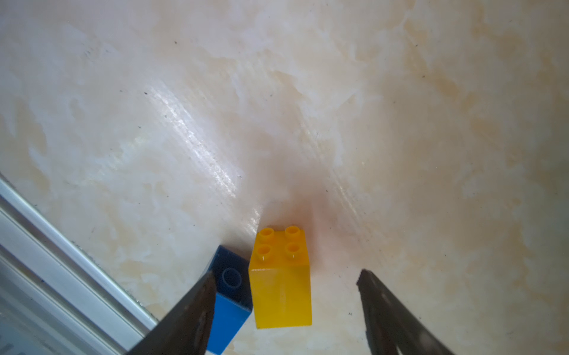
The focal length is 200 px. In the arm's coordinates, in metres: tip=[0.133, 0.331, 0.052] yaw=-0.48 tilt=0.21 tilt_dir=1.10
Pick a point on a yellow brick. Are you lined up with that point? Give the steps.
Yellow brick: pixel (279, 265)
Spot straight below the gripper: (285, 271)
Error right in the picture ≈ -0.002 m
Error up in the picture ≈ 0.002 m
Picture right, in the arm's axes = (cos(yaw), sin(yaw)) = (cos(-0.48), sin(-0.48)) = (0.887, -0.462)
Picture up, in the arm's axes = (-sin(yaw), cos(yaw)) = (0.462, 0.887)
Move = error right × picture right + error up × picture up = -0.002 × (0.887, -0.462) + 0.002 × (0.462, 0.887) = (-0.001, 0.003) m
New position = tip + move = (0.133, 0.331) + (-0.001, 0.003) = (0.132, 0.334) m
Distance to move = √((-0.001)² + 0.003²) = 0.003 m
Lined up (within 0.02 m)? 0.003 < 0.02, so yes
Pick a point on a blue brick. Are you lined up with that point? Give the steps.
Blue brick: pixel (228, 265)
Spot straight below the gripper: (285, 271)
Error right in the picture ≈ -0.036 m
Error up in the picture ≈ -0.015 m (measured parallel to the ground, though from here the point appears above the landing spot)
Picture right, in the arm's axes = (cos(yaw), sin(yaw)) = (cos(-0.48), sin(-0.48)) = (0.887, -0.462)
Picture up, in the arm's axes = (-sin(yaw), cos(yaw)) = (0.462, 0.887)
Move = error right × picture right + error up × picture up = -0.036 × (0.887, -0.462) + (-0.015) × (0.462, 0.887) = (-0.039, 0.003) m
New position = tip + move = (0.133, 0.331) + (-0.039, 0.003) = (0.094, 0.334) m
Distance to move = √((-0.039)² + 0.003²) = 0.039 m
Lined up (within 0.02 m)? 0.039 ≥ 0.02, so no
